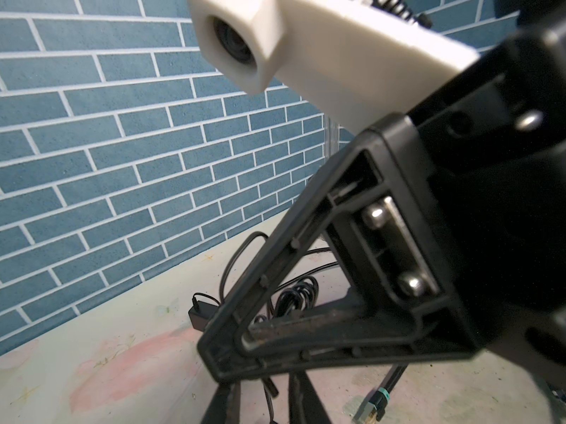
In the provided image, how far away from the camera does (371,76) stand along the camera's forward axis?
0.262 ft

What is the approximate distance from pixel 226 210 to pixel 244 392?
40.7 cm

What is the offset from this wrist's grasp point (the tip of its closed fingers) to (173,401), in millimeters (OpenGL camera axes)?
(-120, -150, -164)

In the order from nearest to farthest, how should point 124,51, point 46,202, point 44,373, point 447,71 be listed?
point 447,71 → point 44,373 → point 46,202 → point 124,51

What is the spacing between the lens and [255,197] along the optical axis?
2.151 feet

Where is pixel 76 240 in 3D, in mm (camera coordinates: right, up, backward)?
(-376, -49, -399)

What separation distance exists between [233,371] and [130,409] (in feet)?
0.964

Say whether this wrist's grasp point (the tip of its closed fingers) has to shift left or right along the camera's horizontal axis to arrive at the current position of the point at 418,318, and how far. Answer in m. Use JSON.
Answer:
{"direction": "right", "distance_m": 0.046}

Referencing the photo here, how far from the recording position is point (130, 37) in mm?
401

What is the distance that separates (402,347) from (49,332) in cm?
55.0

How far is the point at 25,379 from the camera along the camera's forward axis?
0.290 metres

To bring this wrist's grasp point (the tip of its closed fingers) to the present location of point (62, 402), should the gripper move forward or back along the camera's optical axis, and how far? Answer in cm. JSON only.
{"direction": "forward", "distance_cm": 17.0}

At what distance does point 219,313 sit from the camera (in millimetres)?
74

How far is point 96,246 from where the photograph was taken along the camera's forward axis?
0.421 meters

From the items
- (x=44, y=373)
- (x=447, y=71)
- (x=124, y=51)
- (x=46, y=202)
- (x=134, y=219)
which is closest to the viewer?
(x=447, y=71)

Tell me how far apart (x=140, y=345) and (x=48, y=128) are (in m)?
0.345

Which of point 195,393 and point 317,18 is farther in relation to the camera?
point 195,393

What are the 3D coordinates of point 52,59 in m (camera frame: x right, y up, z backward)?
(-0.342, 0.211, -0.342)

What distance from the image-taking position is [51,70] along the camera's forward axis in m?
0.343

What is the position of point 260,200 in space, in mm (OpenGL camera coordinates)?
(-68, 25, -668)

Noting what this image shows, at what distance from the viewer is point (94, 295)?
43.3 cm

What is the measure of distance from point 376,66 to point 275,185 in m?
0.619

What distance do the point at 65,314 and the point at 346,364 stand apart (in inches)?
22.24

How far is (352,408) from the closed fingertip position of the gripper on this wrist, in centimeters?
21.5

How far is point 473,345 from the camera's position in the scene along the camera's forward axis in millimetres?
66

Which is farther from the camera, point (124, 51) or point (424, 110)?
point (124, 51)

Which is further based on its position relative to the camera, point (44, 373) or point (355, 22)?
point (44, 373)
